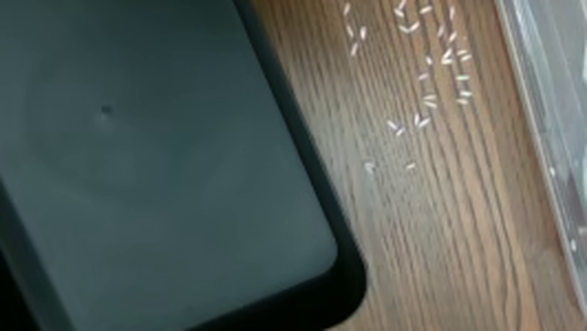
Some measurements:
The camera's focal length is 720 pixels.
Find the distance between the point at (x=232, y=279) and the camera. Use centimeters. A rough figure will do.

39 cm

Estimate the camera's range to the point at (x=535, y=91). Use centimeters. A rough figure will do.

37 cm

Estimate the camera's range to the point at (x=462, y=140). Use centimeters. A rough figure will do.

38 cm

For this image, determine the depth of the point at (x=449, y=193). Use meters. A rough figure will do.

0.39 m

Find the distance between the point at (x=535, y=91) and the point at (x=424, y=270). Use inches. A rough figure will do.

4 in

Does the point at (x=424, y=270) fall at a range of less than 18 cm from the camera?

no

